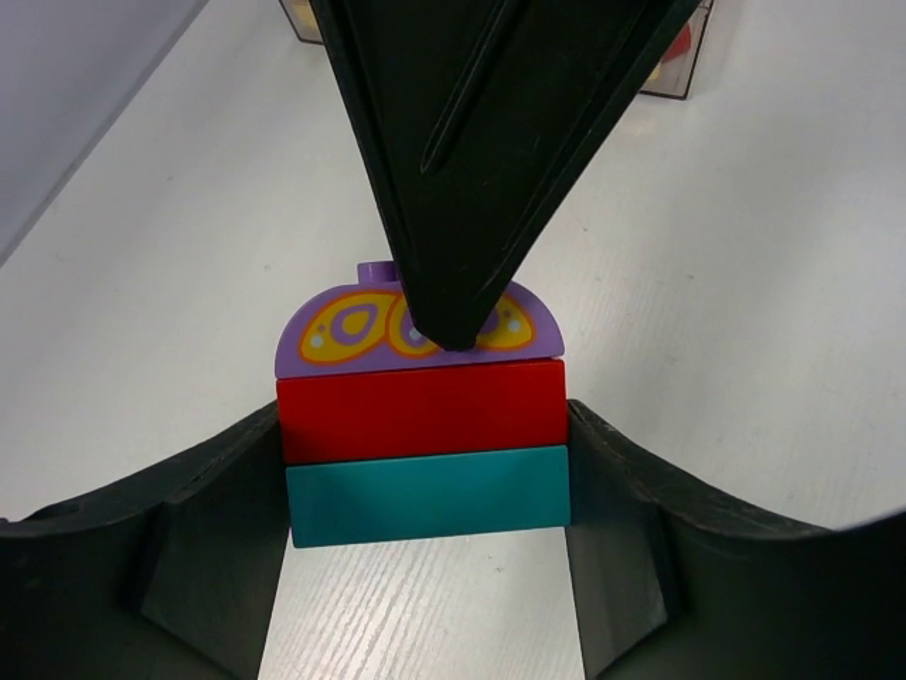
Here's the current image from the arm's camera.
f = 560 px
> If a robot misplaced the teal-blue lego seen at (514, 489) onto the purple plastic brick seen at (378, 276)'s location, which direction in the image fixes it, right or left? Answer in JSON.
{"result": "right"}
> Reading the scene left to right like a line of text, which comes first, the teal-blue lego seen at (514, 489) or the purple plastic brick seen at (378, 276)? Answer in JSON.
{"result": "the purple plastic brick"}
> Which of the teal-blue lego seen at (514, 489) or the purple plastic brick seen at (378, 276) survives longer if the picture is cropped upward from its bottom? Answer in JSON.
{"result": "the purple plastic brick"}
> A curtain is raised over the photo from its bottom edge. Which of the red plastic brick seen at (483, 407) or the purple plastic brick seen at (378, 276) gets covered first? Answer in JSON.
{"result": "the red plastic brick"}
